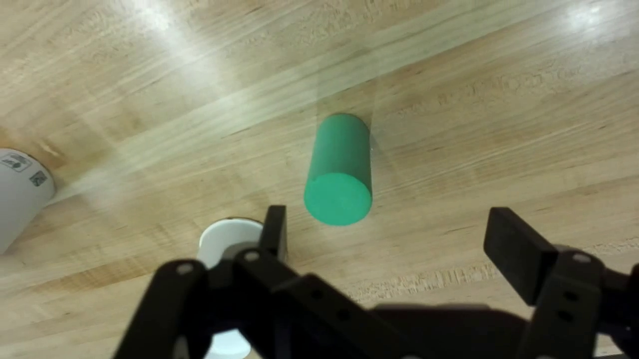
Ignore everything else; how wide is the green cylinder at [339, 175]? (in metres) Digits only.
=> 0.036
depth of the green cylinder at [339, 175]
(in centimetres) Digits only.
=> 19.0
